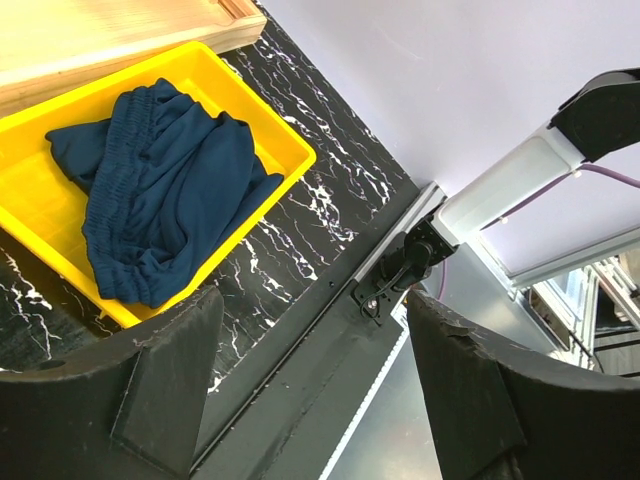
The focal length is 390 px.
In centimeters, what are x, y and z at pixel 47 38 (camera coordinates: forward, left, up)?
(49.8, 35.4, 26.5)

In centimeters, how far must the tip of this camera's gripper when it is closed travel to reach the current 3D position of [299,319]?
39.9

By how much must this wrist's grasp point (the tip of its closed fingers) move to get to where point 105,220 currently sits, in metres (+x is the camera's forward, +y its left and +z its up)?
(0.253, 0.222, 0.043)

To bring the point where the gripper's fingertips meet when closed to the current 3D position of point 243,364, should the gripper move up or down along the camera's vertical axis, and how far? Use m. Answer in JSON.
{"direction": "down", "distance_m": 0.126}

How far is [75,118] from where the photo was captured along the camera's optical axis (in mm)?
441

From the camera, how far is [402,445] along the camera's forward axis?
0.538 meters

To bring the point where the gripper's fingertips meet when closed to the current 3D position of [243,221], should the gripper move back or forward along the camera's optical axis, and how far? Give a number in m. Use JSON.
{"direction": "forward", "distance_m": 0.324}

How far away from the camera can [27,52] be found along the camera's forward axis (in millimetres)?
476

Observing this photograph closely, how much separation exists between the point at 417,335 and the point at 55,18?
2.102 feet

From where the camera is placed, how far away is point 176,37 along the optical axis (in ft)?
1.820

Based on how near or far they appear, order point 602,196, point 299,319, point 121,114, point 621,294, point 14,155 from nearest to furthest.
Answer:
point 14,155 < point 121,114 < point 299,319 < point 602,196 < point 621,294

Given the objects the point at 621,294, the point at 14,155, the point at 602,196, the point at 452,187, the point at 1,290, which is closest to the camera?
the point at 1,290

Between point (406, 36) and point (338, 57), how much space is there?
15.2cm

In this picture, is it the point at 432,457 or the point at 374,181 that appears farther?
the point at 374,181

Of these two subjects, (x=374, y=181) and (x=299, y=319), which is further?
(x=374, y=181)

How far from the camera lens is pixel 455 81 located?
2.414ft

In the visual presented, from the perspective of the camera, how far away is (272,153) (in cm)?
62.4

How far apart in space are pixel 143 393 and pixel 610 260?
1520mm

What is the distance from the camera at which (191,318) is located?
0.110 metres

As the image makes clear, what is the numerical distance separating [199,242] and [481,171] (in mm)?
619

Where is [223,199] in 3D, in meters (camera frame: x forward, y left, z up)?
(0.466, 0.117, 0.053)

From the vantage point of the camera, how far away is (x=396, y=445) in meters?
0.533

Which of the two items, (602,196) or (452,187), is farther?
(452,187)

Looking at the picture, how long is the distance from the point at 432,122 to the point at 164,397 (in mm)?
806

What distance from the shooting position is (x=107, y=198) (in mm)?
410

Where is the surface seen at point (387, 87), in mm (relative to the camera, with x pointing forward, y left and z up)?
(803, -137, 323)

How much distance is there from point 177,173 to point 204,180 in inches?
1.26
